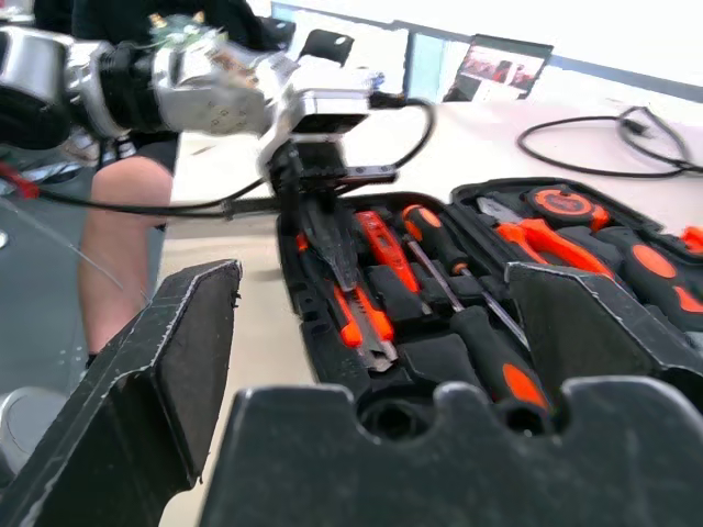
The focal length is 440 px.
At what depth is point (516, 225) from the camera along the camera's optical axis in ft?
1.090

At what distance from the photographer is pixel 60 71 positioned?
0.991 ft

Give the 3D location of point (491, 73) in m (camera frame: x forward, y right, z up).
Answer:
(1.000, 0.336, 0.437)

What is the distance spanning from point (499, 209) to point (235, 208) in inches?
8.69

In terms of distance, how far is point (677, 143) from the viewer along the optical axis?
61.1cm

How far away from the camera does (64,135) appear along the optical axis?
31.2 cm

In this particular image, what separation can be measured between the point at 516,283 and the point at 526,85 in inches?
37.94

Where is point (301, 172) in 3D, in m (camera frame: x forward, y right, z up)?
(0.278, -0.029, 0.057)

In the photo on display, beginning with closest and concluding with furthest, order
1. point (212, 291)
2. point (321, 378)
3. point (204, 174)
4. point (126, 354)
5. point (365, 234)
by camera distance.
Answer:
1. point (126, 354)
2. point (212, 291)
3. point (321, 378)
4. point (365, 234)
5. point (204, 174)

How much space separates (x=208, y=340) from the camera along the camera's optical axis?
0.077m

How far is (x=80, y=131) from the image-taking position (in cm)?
32.7

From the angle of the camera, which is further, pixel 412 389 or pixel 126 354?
pixel 412 389

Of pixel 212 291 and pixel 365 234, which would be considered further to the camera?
pixel 365 234

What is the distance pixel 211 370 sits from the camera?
77 mm

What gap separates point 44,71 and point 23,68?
0.038 feet

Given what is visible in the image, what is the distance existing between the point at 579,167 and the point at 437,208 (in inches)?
10.71

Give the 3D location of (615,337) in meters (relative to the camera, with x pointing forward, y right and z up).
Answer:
(0.065, 0.041, -0.012)

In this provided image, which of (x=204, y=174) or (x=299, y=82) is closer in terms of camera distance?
(x=299, y=82)

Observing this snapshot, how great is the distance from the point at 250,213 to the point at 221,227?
0.028m

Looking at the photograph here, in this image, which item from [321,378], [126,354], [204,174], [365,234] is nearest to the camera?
[126,354]

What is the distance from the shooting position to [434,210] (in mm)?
361

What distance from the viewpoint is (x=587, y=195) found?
37.9cm

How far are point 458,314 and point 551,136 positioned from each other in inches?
19.24
